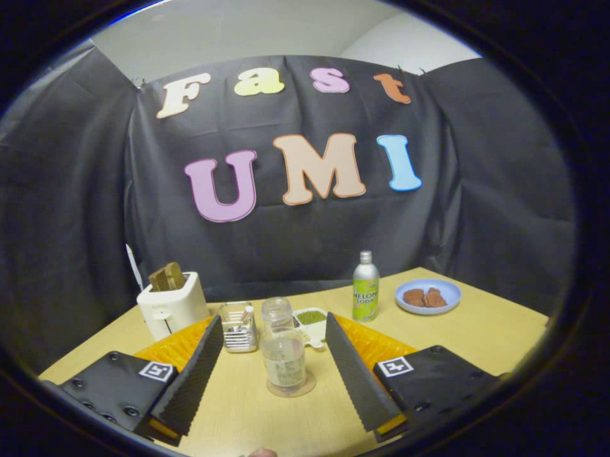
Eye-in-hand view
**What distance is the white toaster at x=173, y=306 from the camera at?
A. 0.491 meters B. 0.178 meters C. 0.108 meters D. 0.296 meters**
D

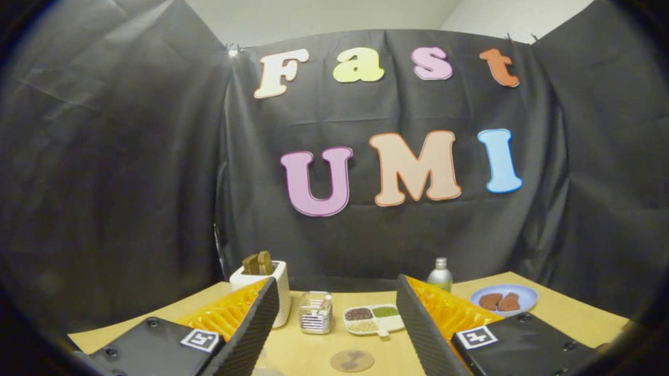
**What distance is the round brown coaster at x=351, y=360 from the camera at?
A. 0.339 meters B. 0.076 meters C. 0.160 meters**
A

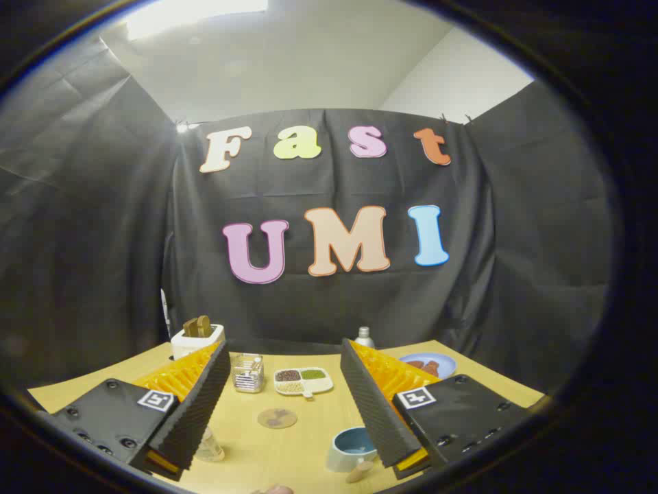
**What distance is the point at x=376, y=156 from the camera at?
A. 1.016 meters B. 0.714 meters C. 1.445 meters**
A

